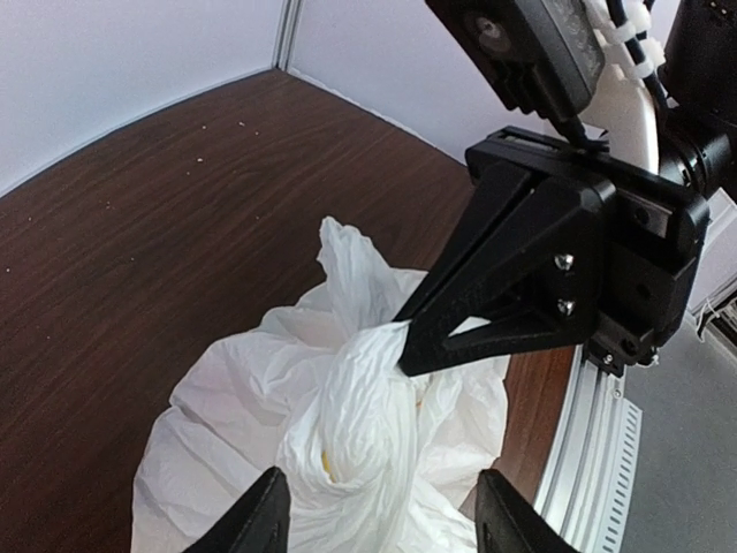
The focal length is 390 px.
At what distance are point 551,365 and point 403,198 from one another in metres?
0.291

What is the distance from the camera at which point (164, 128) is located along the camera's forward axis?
0.481 meters

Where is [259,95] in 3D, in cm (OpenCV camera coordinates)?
(-20.9, -33.8, 60.2)

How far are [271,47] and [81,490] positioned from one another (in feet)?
2.612

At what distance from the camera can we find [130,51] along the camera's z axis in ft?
1.351

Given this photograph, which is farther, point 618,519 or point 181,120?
point 181,120

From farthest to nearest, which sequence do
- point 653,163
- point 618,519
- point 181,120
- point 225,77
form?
point 225,77, point 181,120, point 618,519, point 653,163

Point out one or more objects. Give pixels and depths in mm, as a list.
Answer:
- yellow glimpse [326, 462]: 108 mm

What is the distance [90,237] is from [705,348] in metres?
0.965

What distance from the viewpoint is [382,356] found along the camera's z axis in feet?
0.392

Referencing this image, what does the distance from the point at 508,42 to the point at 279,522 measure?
131 mm

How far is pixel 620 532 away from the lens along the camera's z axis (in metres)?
0.300

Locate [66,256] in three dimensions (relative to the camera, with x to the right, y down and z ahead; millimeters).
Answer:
(-329, -33, 316)

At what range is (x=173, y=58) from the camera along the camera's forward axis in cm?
49.0

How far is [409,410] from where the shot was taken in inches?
4.95

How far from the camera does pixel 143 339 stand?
0.299 meters

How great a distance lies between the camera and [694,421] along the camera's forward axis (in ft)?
1.401

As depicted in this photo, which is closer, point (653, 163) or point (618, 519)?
point (653, 163)
